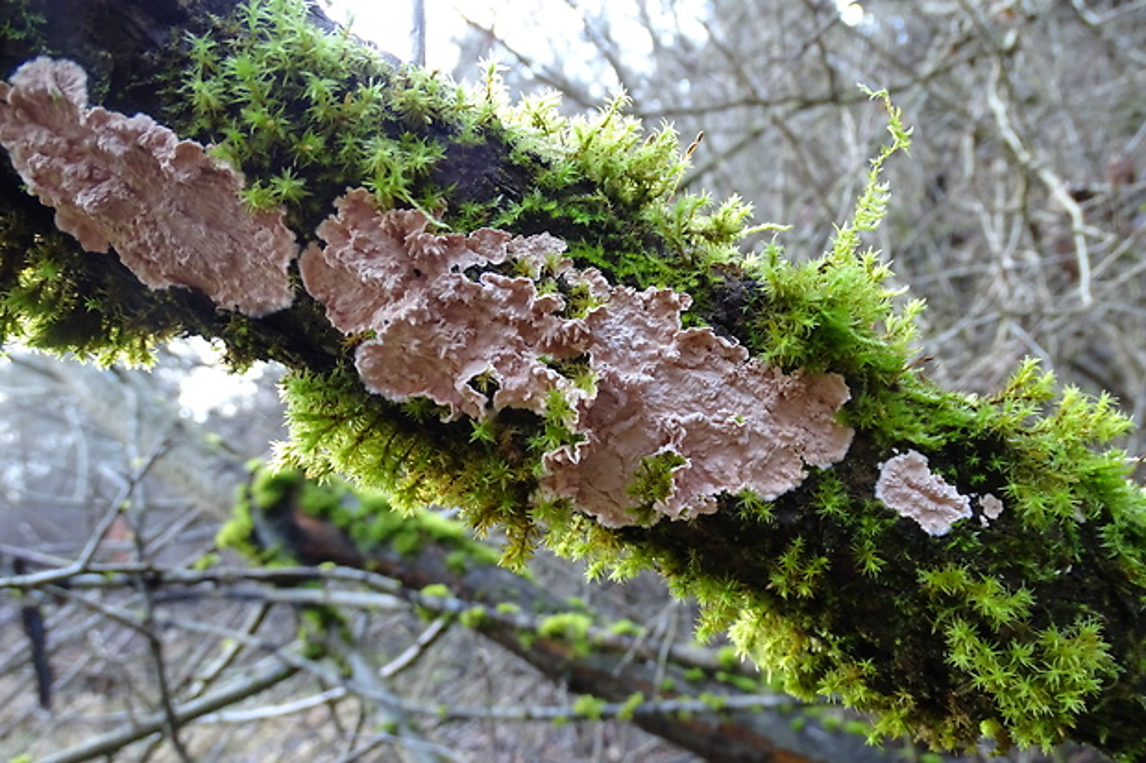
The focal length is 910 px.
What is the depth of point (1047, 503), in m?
0.167
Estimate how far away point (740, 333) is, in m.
0.174
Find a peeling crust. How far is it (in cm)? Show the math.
Position in the image: (618, 344)
Edge pixels: (304, 255), (825, 466)
Span in pixels = sqrt((825 - 304)^2 + (466 - 255)^2) = 562 px
Real span: about 10.5 cm
Depth = focal length * real span / span in pixels = 910 * 10.5 / 562 = 17.0 cm
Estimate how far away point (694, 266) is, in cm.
17.7
